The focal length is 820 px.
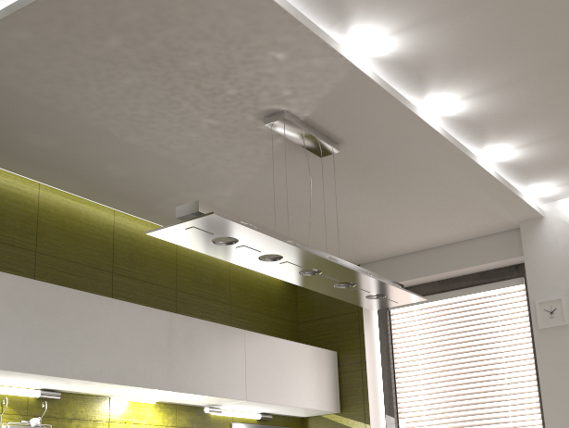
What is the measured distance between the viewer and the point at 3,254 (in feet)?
13.5

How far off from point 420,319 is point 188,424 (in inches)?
71.9

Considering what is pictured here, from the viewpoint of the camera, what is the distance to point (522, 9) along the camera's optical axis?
10.2ft

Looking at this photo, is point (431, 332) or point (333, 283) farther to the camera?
point (431, 332)

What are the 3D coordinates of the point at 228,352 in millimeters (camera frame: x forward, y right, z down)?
(4819, -326, 815)

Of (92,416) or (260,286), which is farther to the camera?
(260,286)

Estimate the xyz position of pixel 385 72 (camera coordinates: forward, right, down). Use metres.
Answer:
(3.52, 0.43, -0.60)

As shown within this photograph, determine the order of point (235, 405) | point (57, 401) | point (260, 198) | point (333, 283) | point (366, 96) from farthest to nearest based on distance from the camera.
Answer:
1. point (235, 405)
2. point (260, 198)
3. point (57, 401)
4. point (333, 283)
5. point (366, 96)

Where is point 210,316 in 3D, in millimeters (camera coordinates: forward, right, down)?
(5282, -475, 659)

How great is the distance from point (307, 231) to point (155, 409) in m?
1.42

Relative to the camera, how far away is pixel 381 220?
503 cm

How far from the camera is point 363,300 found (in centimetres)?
411

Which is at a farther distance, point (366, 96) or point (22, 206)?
point (22, 206)

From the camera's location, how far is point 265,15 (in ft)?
9.69

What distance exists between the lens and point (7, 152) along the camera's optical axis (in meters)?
3.95

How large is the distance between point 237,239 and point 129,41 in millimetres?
846

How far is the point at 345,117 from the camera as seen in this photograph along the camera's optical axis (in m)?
3.71

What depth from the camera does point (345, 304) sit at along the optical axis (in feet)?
19.3

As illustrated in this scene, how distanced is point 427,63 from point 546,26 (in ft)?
1.64

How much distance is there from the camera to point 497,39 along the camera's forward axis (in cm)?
330

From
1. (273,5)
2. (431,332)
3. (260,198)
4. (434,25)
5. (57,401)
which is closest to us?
(273,5)

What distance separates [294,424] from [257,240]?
2.95 metres

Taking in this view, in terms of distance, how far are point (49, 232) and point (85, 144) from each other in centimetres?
71
